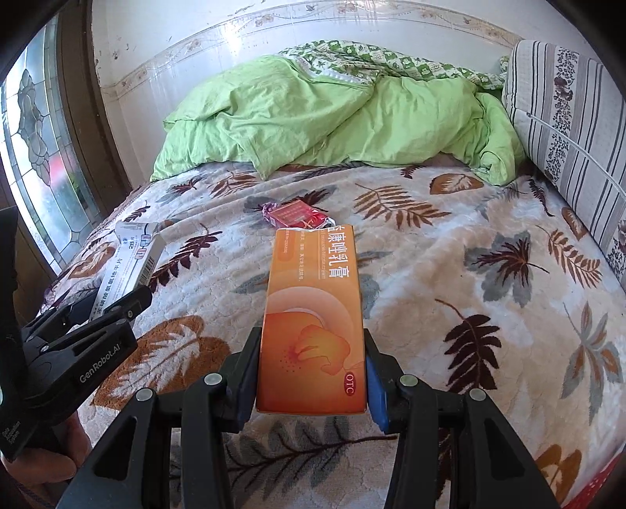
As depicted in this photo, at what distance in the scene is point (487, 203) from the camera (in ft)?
0.991

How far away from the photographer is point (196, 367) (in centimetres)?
18.6

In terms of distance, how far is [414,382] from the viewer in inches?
2.89

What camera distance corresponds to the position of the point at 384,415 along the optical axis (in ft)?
0.214

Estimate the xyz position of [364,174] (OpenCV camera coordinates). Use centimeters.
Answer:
(11.6, -19.9, 46.0)

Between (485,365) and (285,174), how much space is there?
49.6 centimetres

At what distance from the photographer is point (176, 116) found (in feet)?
1.904

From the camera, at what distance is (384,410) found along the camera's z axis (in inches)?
2.61

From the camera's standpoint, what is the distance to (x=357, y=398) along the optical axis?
8.6cm

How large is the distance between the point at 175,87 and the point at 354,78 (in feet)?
2.497

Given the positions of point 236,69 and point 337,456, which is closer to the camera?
point 337,456

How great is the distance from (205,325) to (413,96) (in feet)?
2.107

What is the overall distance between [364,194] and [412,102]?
31.1 cm

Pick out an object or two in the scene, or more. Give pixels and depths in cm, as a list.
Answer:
- long orange cardboard cream box (313,317): 10.7 cm
- leaf-print blanket (450,274): 23.1 cm

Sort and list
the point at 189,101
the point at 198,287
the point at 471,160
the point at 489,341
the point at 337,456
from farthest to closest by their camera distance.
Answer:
the point at 189,101, the point at 471,160, the point at 198,287, the point at 489,341, the point at 337,456

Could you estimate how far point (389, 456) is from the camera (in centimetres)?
11.6

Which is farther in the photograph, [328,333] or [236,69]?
[236,69]

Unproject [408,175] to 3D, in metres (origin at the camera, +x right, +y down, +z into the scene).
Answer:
(0.208, -0.198, 0.444)
